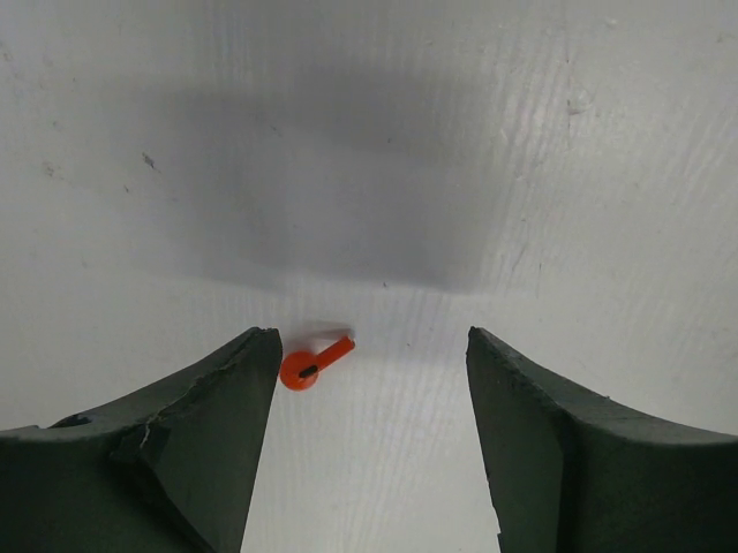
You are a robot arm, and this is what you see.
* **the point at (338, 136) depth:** 0.141 meters
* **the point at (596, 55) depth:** 0.128 meters
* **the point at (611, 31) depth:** 0.125 meters
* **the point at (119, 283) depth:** 0.170 meters
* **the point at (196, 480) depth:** 0.085 meters
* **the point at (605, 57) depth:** 0.128 meters
